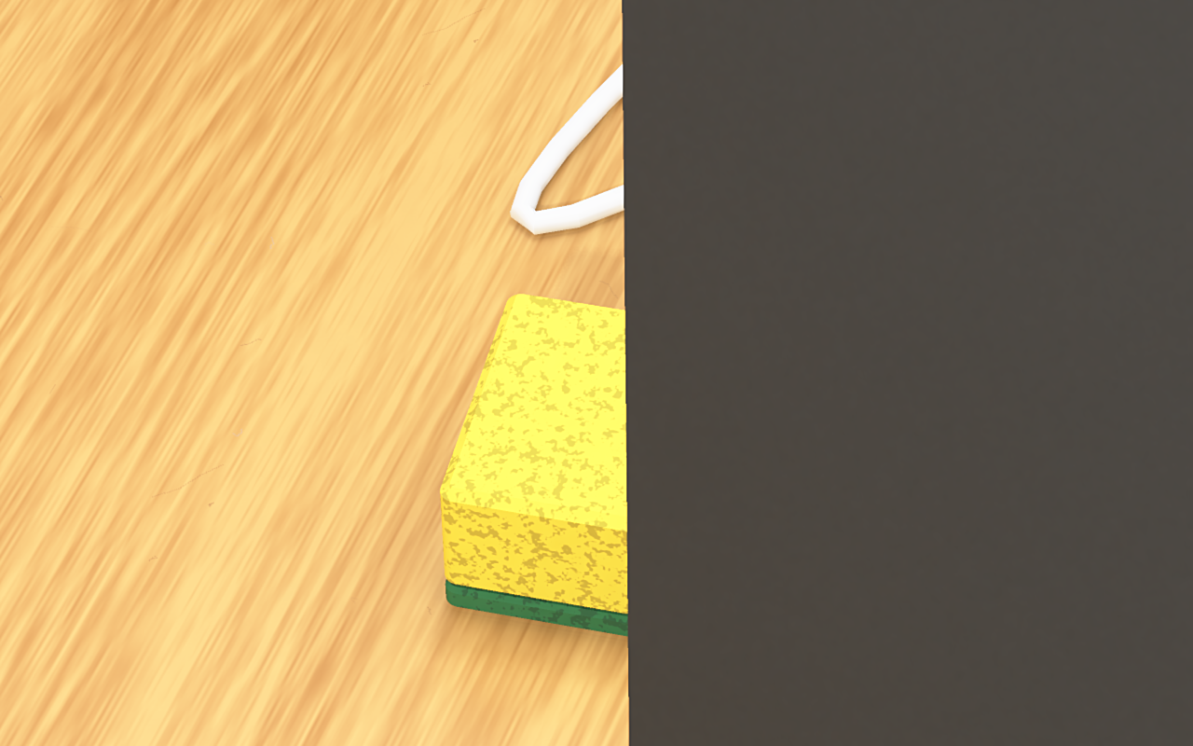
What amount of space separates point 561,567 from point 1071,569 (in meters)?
0.334

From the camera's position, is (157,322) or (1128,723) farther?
(157,322)

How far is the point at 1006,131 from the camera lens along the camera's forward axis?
0.493 m

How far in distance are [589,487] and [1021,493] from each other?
0.323m

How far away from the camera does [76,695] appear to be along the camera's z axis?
2.809 feet

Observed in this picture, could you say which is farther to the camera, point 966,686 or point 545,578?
point 545,578

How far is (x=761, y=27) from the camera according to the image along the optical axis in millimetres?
530

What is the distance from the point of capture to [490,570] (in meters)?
0.859

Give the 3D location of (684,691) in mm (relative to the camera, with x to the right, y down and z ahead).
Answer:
(13, 48, 641)

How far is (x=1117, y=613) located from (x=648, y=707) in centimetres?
14.7

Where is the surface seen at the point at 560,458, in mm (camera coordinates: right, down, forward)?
(-7, 17, 852)

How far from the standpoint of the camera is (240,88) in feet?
3.218

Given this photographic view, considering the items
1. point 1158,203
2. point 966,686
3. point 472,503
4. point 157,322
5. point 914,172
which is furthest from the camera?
point 157,322

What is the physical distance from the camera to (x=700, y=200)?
56.5 centimetres

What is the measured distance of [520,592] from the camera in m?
0.862

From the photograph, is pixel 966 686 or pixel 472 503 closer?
pixel 966 686

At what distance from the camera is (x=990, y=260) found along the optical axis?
20.03 inches

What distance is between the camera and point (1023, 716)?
0.554 m

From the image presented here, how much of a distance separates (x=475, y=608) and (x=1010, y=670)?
327 mm

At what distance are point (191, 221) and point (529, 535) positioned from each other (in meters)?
0.143

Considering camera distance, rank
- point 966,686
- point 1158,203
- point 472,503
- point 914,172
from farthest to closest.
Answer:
point 472,503
point 966,686
point 914,172
point 1158,203

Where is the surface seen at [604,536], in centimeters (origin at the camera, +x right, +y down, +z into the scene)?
(0.2, 3.2, 84.4)

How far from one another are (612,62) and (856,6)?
478mm
